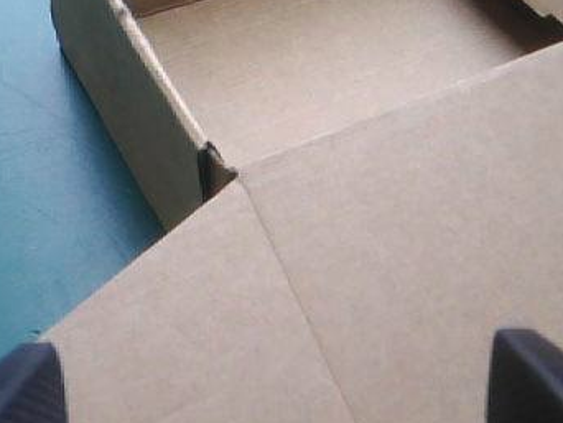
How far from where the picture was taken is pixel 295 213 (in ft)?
0.82

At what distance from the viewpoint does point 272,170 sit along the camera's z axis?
25.4 cm

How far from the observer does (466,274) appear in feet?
0.81

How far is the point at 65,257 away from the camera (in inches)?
13.50

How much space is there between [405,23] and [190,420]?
0.29 m

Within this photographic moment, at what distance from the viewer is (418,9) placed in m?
0.45

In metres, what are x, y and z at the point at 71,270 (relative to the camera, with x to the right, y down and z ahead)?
(-0.087, 0.025, 0.339)

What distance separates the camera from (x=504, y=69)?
0.29m

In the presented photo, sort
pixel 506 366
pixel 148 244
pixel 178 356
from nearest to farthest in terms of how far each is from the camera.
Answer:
pixel 506 366 → pixel 178 356 → pixel 148 244

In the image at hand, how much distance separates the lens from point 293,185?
25.3 cm

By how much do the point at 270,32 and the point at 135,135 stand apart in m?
0.13

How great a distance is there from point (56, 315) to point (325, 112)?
0.16m

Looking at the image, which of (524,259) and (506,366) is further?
(524,259)

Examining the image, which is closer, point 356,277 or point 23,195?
point 356,277

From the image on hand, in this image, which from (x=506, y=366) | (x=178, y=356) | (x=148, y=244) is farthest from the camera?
(x=148, y=244)

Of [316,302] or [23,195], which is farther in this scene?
[23,195]

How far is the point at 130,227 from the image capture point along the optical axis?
1.164 ft

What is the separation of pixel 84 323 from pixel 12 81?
0.719ft

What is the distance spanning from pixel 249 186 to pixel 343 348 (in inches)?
2.24

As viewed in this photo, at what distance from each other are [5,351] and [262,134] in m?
0.15

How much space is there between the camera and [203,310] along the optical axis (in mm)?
230

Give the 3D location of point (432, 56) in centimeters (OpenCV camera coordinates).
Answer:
(8.0, -8.2, 43.0)

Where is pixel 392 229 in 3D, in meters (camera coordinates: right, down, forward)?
(0.034, 0.005, 0.250)
